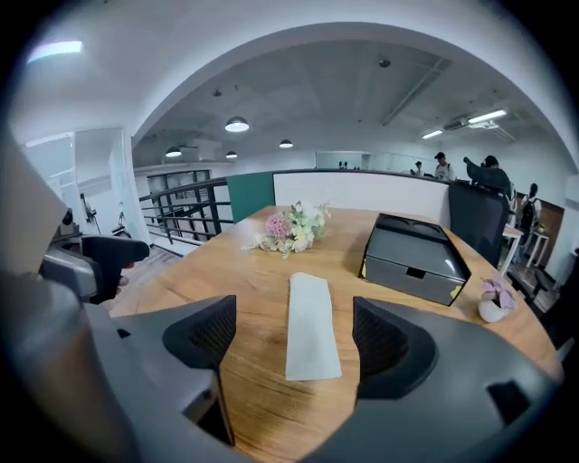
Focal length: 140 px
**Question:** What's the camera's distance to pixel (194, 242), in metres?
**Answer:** approx. 1.819 m

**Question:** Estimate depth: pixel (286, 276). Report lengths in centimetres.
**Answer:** approx. 28.2 cm

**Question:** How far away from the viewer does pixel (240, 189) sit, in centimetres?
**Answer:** approx. 98.9 cm

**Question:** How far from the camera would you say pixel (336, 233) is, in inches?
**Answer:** approx. 18.2 in

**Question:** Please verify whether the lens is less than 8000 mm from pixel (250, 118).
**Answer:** yes

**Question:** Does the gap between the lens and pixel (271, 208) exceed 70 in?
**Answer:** no

